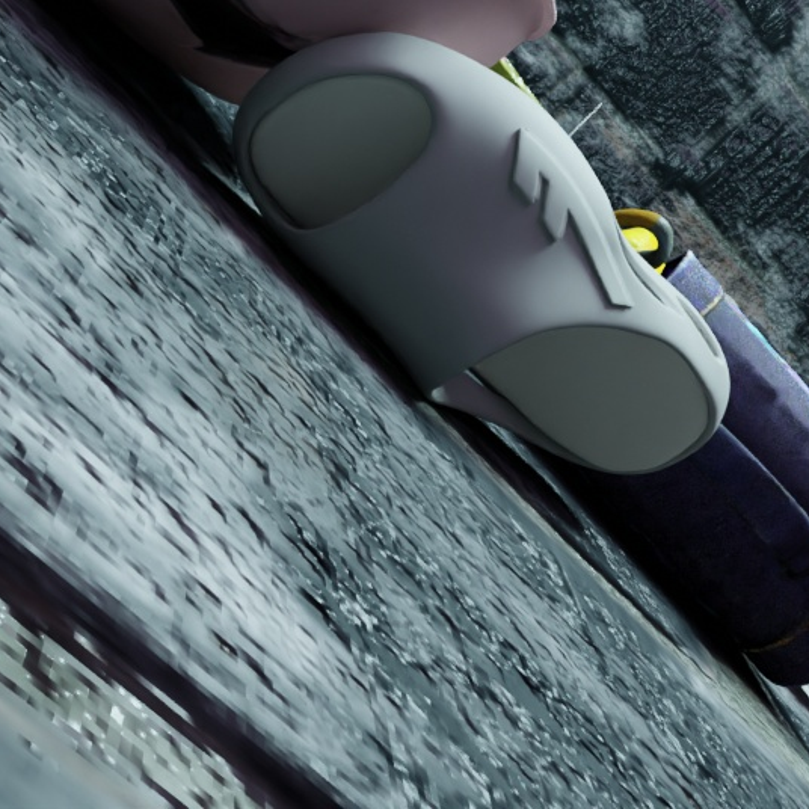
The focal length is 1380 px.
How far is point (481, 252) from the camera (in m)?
0.51
